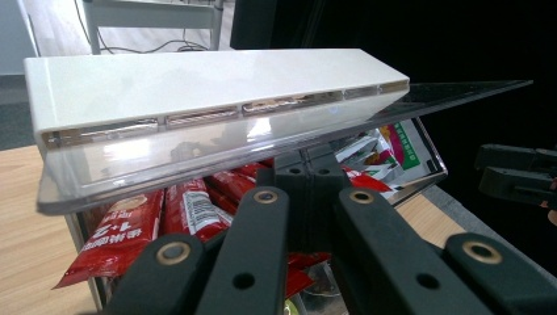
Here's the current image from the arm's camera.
est. distance the spot at pixel 220,83 to the red sachets at 189,202: 8.2cm
depth at the red sachets at 189,202: 12.3cm
the spot at pixel 78,243 depth estimate: 12.4cm
viewer distance to the spot at pixel 91,284: 11.4cm
distance camera to the spot at pixel 220,83: 17.3cm
nearer to lens (the spot at pixel 426,213 / the spot at pixel 325,133): the spot at pixel 325,133
